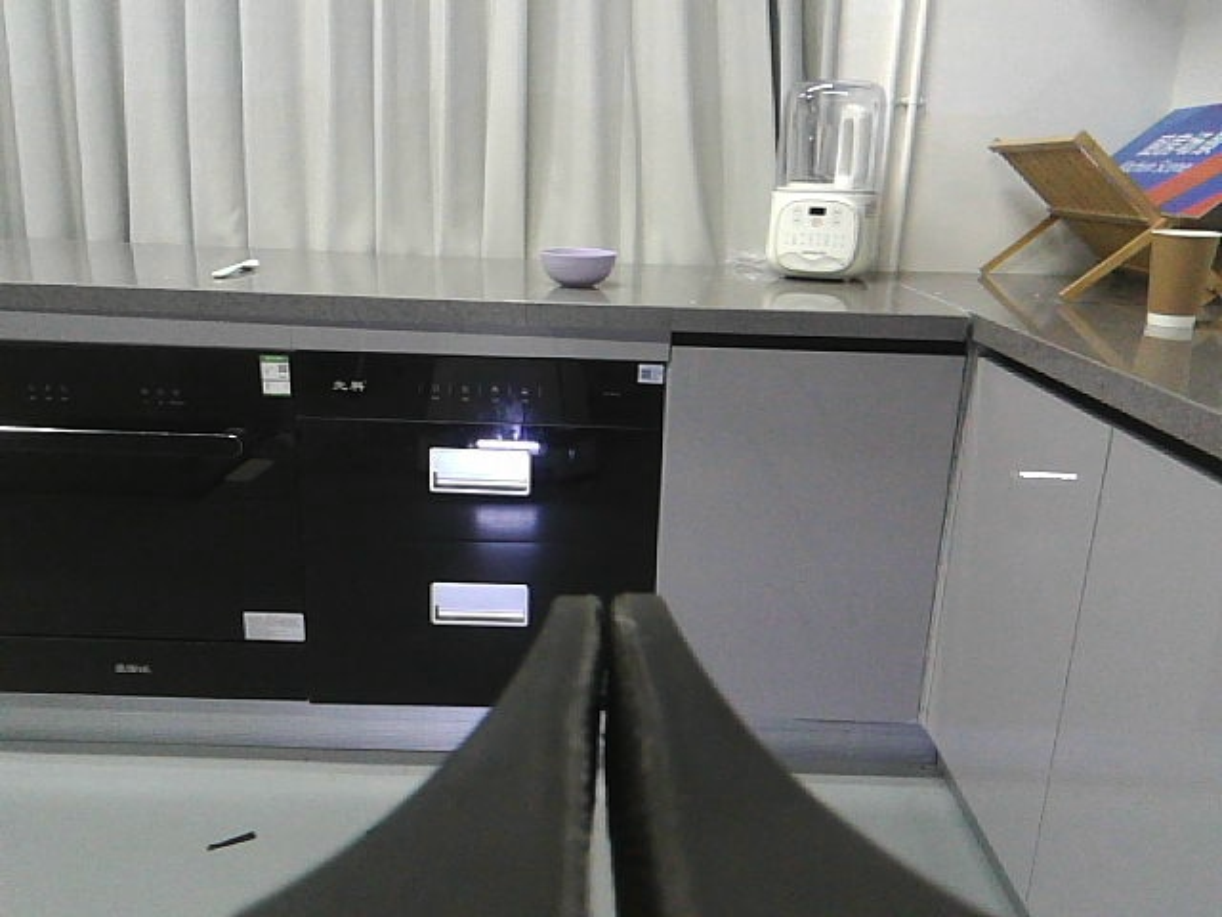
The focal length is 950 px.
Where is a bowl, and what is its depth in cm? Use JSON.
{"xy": [569, 266], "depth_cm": 157.8}
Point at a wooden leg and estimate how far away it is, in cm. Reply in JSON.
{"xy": [1007, 253], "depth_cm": 192.0}
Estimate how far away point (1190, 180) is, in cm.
164.4
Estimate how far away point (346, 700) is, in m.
1.666
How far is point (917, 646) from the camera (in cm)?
155.1
